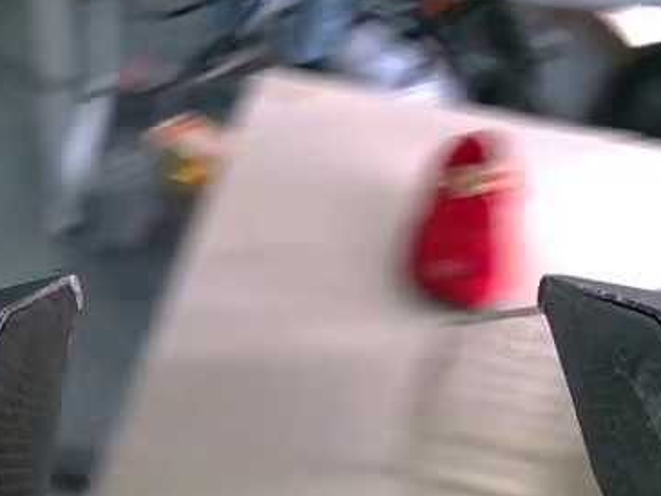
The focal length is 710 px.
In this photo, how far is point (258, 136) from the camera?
0.62 m

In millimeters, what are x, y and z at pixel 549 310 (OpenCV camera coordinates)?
(32, 9, 108)

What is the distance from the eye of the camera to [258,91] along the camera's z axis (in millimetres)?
675

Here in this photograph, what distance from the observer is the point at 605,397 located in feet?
0.29

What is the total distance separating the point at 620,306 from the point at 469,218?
0.41 meters

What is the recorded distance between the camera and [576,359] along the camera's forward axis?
98 mm

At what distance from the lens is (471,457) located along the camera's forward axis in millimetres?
406

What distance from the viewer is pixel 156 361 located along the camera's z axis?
414mm

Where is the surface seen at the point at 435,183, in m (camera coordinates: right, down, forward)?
(0.073, -0.046, 0.519)

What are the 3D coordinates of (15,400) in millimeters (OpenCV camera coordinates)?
(-35, 17, 74)

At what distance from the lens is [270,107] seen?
25.86 inches

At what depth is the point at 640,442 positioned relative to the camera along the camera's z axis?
8.2cm

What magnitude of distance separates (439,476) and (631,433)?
32.7 centimetres

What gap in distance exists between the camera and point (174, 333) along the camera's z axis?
43.2cm
